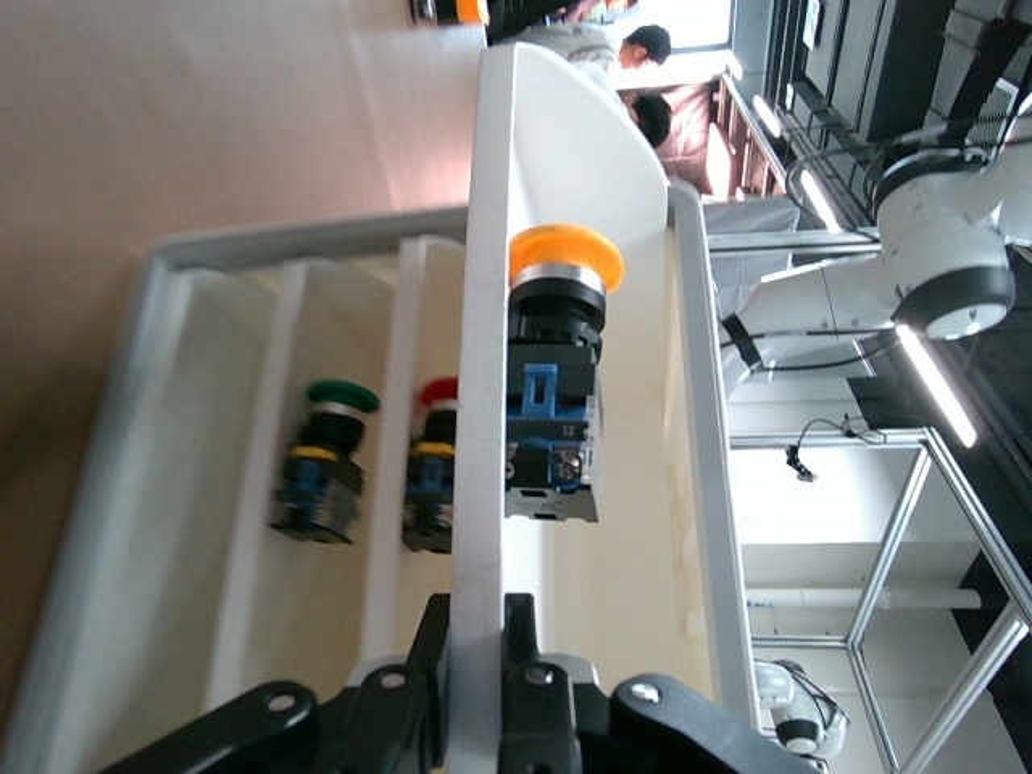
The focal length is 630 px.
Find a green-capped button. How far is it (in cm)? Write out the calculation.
Pixel: (324, 466)
Edges: (309, 541), (339, 381)
Apparent size = sqrt((339 - 309)**2 + (541 - 381)**2) = 163 px
Physical size ~ 7.9 cm
Distance = focal length * physical size / apparent size = 630 * 7.9 / 163 = 30.5 cm
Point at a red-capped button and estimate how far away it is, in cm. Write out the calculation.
Pixel: (432, 476)
Edges: (426, 551), (434, 379)
Apparent size = sqrt((434 - 426)**2 + (551 - 379)**2) = 172 px
Physical size ~ 8.0 cm
Distance = focal length * physical size / apparent size = 630 * 8.0 / 172 = 29.3 cm
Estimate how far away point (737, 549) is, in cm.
22.3
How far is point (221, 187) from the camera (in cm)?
40.0
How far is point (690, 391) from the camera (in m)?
0.250
